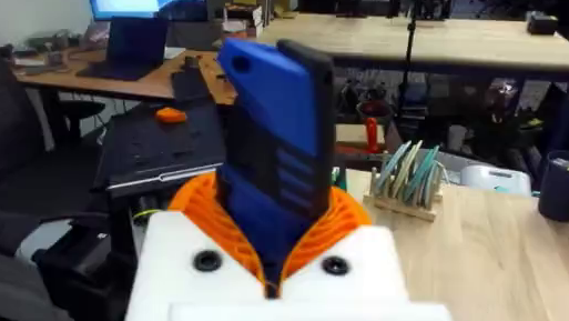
- Which object lies further away from the lens, the point at (126, 116) or the point at (83, 124)?
- I'd go with the point at (83, 124).
- Tell me which of the point at (16, 319) and the point at (425, 56) sits nearer to the lens.
- The closer one is the point at (16, 319).
- Estimate how far the point at (463, 181) lies from the point at (16, 319) in the physical scene. I need it in cm.
- Around 82.3 centimetres.
- Using depth, how far is the point at (83, 124) from the point at (126, 116), in cm?
- The distance is about 185.3 centimetres.
- which is deeper the point at (463, 181) or the point at (24, 206)
- The point at (24, 206), by depth.
- Report the depth value at the point at (427, 231). I need it in cm.
- Roughly 69.7 centimetres.
- Distance between the point at (24, 206) and the point at (425, 56) please
I need it in cm.
- My estimate is 185.6 centimetres.
